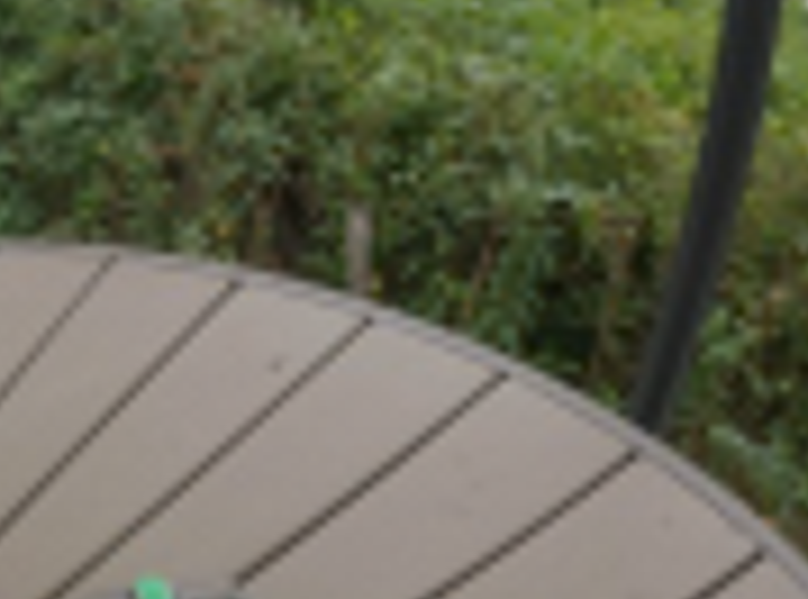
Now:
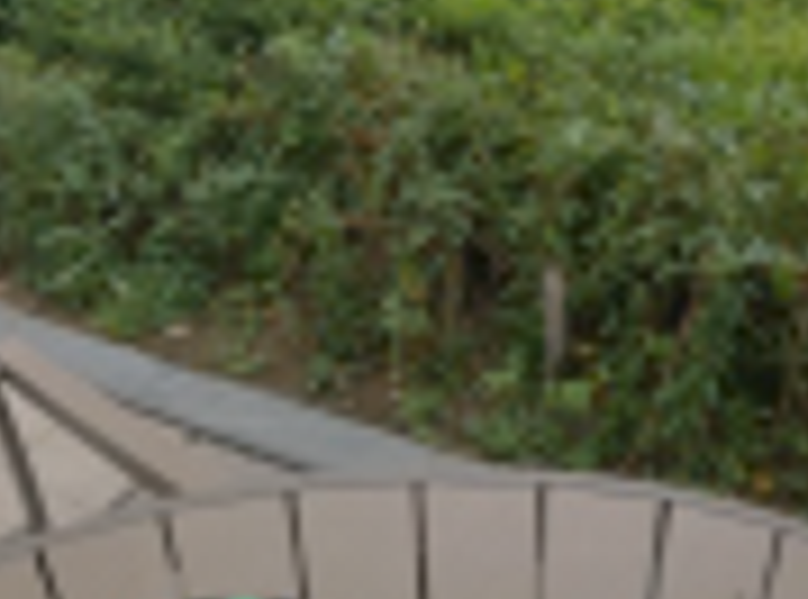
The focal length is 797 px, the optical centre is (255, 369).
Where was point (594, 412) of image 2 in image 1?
hidden
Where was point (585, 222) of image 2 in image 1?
[394, 166]
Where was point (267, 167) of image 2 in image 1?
[97, 103]
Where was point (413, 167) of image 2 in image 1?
[229, 104]
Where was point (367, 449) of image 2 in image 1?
hidden
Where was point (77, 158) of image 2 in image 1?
out of view
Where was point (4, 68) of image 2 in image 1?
out of view
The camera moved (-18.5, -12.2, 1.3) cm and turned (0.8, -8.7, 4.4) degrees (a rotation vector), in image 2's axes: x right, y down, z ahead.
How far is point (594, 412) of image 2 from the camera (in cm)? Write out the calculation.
Same point in image 1: hidden, so can't triangulate
Depth ≈ 153.3 cm
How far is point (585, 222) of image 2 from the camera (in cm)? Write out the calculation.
Same point in image 1: (394, 166)
Lens distortion: too large to triangulate
Depth ≈ 153.9 cm
